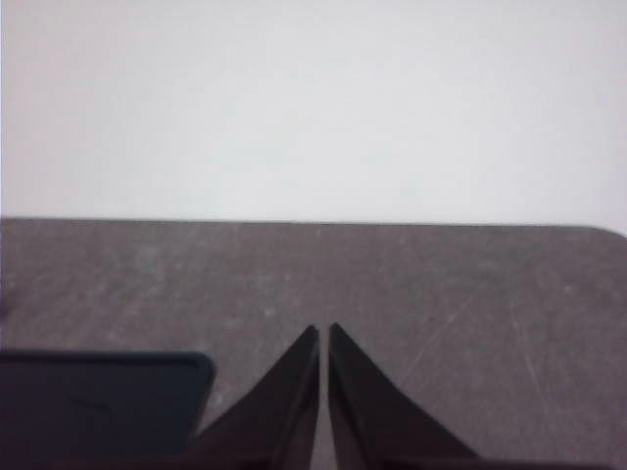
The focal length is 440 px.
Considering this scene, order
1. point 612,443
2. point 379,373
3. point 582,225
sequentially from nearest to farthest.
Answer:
1. point 379,373
2. point 612,443
3. point 582,225

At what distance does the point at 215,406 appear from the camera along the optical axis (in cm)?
38.0

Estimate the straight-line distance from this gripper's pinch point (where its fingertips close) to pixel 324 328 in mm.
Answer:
368

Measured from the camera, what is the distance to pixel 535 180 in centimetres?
72.1

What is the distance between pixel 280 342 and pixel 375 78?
418 millimetres

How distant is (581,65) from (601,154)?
14.6cm

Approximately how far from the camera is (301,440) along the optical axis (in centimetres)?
8.9

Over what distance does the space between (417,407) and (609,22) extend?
750 millimetres

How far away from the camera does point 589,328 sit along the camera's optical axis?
19.41 inches

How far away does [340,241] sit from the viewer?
0.693 m

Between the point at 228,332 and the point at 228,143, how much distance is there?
0.341 metres

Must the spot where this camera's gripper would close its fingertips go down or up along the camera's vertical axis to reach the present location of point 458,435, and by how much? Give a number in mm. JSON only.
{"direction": "down", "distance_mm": 133}

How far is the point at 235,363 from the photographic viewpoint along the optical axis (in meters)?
0.431

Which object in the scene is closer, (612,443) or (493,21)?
(612,443)

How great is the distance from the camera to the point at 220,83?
66.6cm

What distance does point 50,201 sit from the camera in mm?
746

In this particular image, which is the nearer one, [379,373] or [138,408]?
[379,373]

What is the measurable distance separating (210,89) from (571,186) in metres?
0.595

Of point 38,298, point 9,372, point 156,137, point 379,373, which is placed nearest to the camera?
point 379,373

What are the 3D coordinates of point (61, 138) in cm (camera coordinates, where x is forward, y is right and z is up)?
(70.4, -41.2, 15.1)

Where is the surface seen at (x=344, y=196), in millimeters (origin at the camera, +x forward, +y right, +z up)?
(736, 38, 63)

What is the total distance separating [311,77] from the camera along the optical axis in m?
0.662

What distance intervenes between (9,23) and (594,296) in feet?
2.904

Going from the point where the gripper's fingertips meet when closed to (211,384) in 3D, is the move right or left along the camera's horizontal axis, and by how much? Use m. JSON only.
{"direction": "left", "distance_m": 0.102}

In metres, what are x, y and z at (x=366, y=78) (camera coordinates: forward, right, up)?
(0.661, 0.068, 0.232)

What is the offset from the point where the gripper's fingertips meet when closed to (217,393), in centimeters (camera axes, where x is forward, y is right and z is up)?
(27.2, -9.3, -11.3)

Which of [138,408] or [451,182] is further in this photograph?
[451,182]
